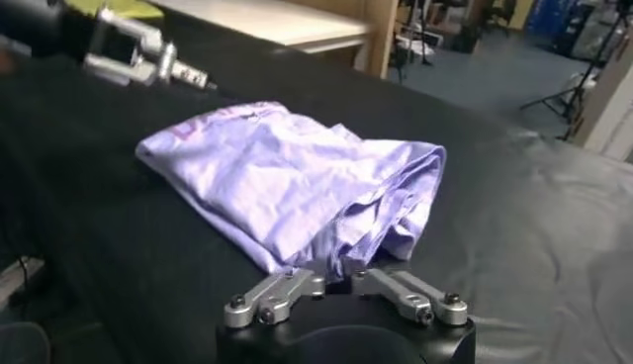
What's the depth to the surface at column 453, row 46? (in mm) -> 4875 millimetres
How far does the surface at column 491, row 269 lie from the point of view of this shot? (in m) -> 0.283 metres
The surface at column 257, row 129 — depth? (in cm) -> 34.1 centimetres
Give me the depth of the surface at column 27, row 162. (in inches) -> 13.6 inches
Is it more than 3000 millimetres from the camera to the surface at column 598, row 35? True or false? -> true
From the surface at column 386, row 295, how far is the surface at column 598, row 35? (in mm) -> 6480 millimetres
